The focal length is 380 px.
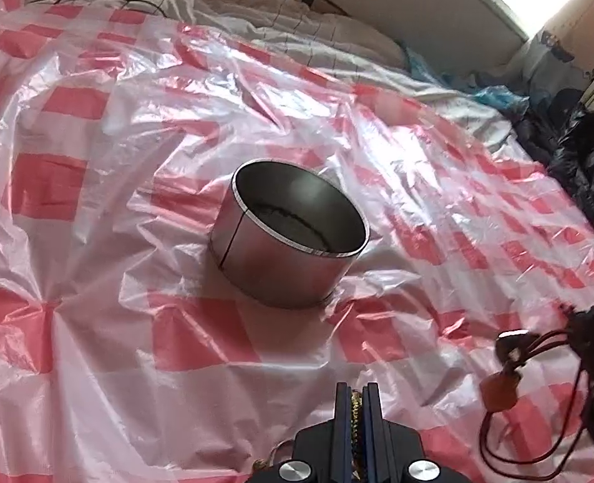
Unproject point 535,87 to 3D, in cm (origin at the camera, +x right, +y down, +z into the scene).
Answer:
(86.4, -62.3, 117.1)

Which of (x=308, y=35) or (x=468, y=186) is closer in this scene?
(x=468, y=186)

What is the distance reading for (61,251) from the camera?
202 millimetres

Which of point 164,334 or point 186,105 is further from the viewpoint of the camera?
point 186,105

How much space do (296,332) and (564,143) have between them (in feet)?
3.470

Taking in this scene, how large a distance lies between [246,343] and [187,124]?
22.9 centimetres

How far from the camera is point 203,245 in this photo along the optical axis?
0.832ft

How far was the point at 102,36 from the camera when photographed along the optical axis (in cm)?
42.3

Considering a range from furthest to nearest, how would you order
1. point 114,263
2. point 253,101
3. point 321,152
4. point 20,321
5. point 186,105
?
point 253,101, point 321,152, point 186,105, point 114,263, point 20,321

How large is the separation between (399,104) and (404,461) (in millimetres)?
717

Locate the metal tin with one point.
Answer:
(291,234)

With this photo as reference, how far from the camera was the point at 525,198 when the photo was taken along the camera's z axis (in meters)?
0.773

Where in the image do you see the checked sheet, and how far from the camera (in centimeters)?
(39, 265), 19.0 centimeters

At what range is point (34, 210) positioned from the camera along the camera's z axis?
0.672 ft

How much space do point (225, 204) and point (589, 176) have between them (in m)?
1.056

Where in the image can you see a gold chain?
(354, 421)

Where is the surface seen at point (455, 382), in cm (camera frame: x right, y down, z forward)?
(10.8, 9.5, 23.4)

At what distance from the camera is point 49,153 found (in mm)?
233

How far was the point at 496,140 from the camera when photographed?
37.70 inches

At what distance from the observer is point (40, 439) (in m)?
0.113
